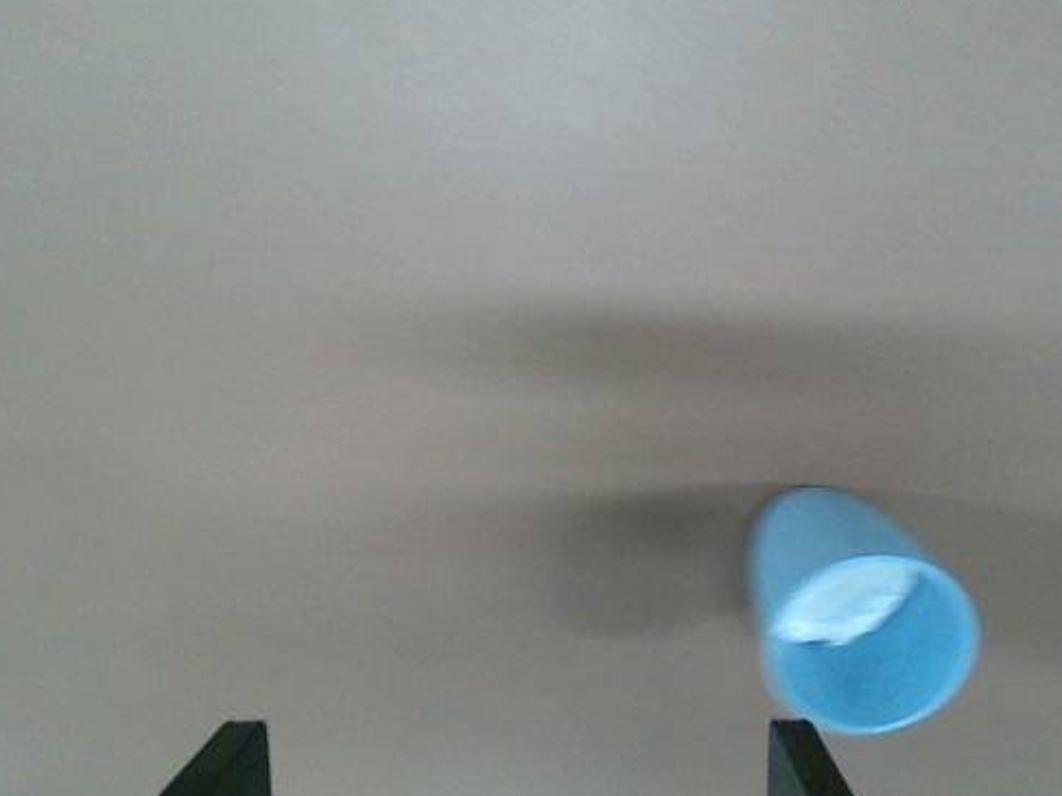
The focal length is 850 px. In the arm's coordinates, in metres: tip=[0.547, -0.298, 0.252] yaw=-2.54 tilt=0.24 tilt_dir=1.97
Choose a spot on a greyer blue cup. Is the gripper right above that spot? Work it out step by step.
Greyer blue cup: pixel (866, 628)
Spot straight below the gripper: (577, 381)
Offset right in the picture ≈ 0.133 m
Offset up in the picture ≈ -0.108 m
Picture right, in the arm's axes = (cos(yaw), sin(yaw)) = (cos(-2.54), sin(-2.54)) = (-0.824, -0.566)
Picture up, in the arm's axes = (-sin(yaw), cos(yaw)) = (0.566, -0.824)
Move = offset right · picture right + offset up · picture up = 0.133 · (-0.824, -0.566) + (-0.108) · (0.566, -0.824) = (-0.171, 0.014) m
New position = tip + move = (0.547, -0.298) + (-0.171, 0.014) = (0.376, -0.284) m
Length of the move = √((-0.171)² + 0.014²) = 0.172 m
Lined up (within 0.02 m)? 0.172 ≥ 0.02, so no
